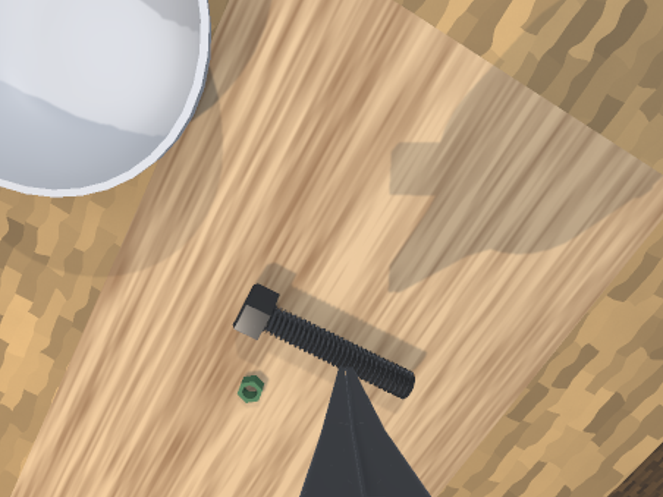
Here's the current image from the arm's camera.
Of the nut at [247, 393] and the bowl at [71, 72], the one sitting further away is the nut.
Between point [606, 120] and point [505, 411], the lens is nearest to point [606, 120].
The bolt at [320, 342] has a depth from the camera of 0.192 m.
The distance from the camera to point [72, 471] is 0.232 m.
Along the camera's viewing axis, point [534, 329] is 0.211 m out.
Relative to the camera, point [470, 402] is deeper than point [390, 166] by 0.034 m.
